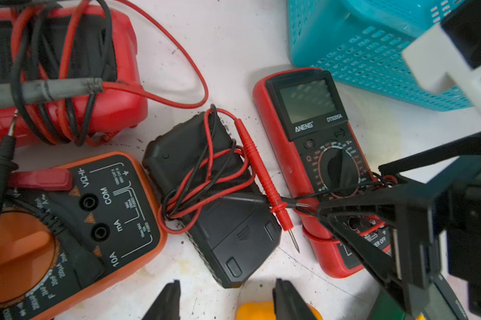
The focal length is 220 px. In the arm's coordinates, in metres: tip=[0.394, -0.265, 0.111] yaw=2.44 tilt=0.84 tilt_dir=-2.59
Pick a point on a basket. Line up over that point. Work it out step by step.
Basket: at (358, 17)
Spot straight below the gripper: (190, 272)
Gap right in the picture ≈ 0.101 m
Gap up in the picture ≈ 0.175 m
Picture right, in the arm's axes = (cos(yaw), sin(yaw)) = (cos(2.44), sin(2.44)) = (-0.764, 0.645)
Picture up, in the arm's axes = (-sin(yaw), cos(yaw)) = (-0.645, -0.764)
Move = gap right × picture right + gap up × picture up = 0.101 × (-0.764, 0.645) + 0.175 × (-0.645, -0.764) = (-0.190, -0.069) m
New position = tip + move = (0.394, -0.265) + (-0.190, -0.069) = (0.204, -0.334) m
Length of the move = √((-0.190)² + (-0.069)²) = 0.202 m
Lined up before the move (within 0.02 m)? 0.202 ≥ 0.02, so no
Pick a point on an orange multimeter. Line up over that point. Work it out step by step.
Orange multimeter: at (107, 210)
Spot straight below the gripper: (190, 272)
Gap right in the picture ≈ -0.062 m
Gap up in the picture ≈ 0.039 m
Picture right, in the arm's axes = (cos(yaw), sin(yaw)) = (cos(2.44), sin(2.44)) = (-0.764, 0.645)
Picture up, in the arm's axes = (-sin(yaw), cos(yaw)) = (-0.645, -0.764)
Move = gap right × picture right + gap up × picture up = -0.062 × (-0.764, 0.645) + 0.039 × (-0.645, -0.764) = (0.022, -0.070) m
New position = tip + move = (0.394, -0.265) + (0.022, -0.070) = (0.416, -0.335) m
Length of the move = √(0.022² + (-0.070)²) = 0.073 m
Lined up before the move (within 0.02 m)? 0.073 ≥ 0.02, so no
